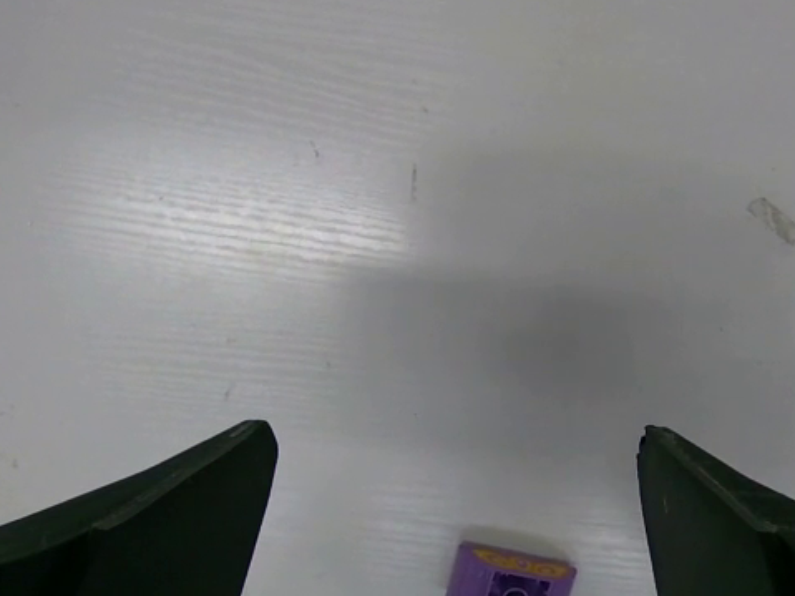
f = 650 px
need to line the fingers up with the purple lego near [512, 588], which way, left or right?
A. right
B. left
A

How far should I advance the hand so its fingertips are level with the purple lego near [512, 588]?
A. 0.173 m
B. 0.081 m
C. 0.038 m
C

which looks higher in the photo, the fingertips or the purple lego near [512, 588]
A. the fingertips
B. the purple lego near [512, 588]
A

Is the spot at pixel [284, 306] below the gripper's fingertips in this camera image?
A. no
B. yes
A

